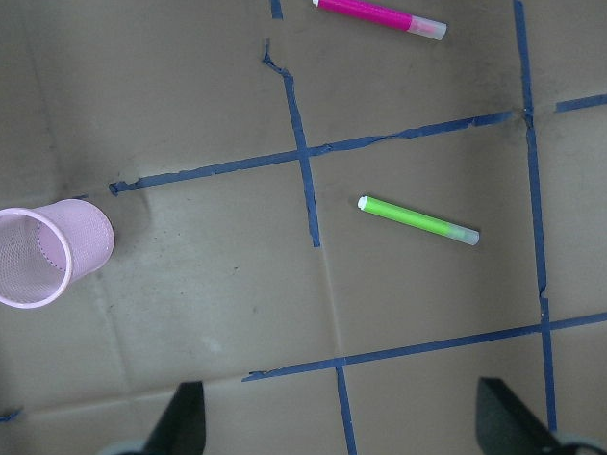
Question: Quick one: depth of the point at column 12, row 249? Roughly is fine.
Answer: 43 centimeters

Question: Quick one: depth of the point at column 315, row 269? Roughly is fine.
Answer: 49 centimeters

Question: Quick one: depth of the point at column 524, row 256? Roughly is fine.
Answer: 48 centimeters

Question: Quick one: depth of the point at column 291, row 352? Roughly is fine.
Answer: 51 centimeters

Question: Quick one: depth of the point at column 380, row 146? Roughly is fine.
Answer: 46 centimeters

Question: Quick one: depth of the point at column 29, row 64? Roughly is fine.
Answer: 45 centimeters

